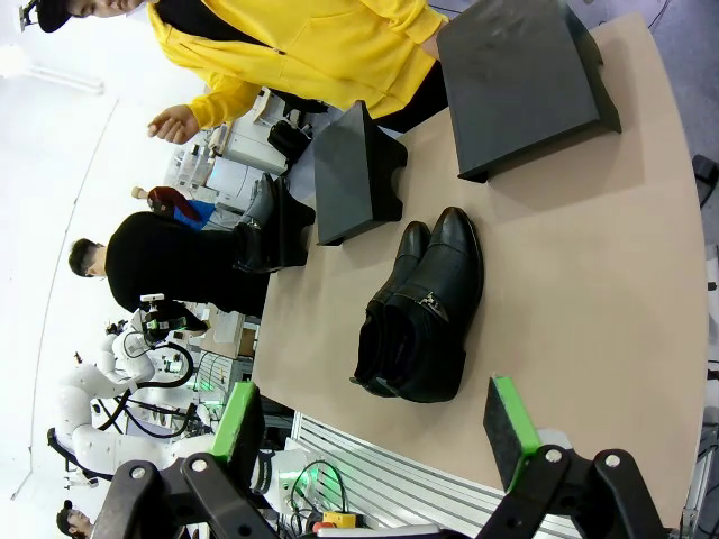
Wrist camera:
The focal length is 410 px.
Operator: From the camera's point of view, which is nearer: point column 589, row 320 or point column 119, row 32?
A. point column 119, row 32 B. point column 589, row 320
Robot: B
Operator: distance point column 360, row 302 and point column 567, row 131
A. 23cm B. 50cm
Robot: B
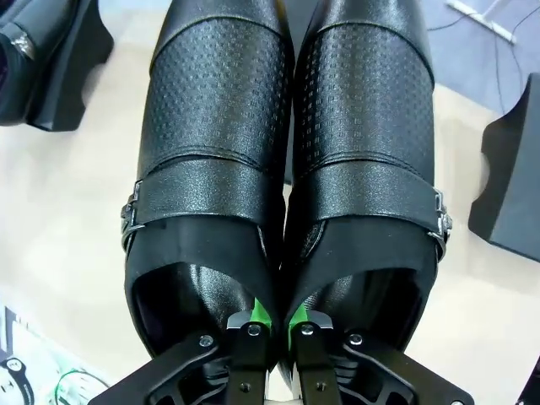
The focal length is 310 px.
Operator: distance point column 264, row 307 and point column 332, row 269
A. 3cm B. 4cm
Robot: A
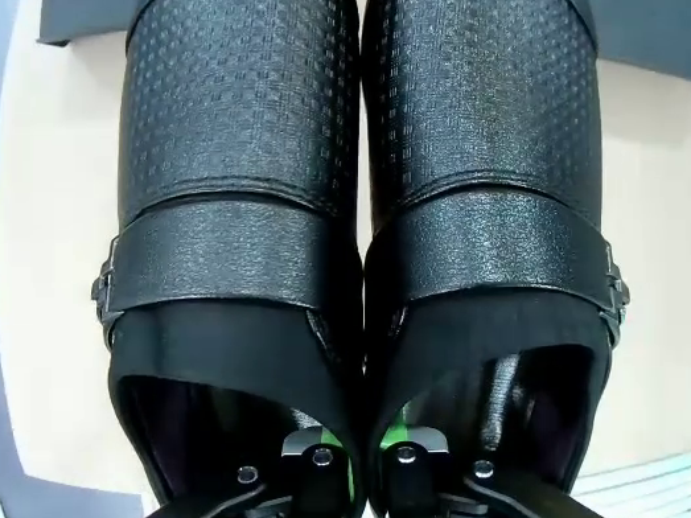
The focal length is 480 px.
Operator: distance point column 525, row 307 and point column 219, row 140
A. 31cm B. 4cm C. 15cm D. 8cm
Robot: D
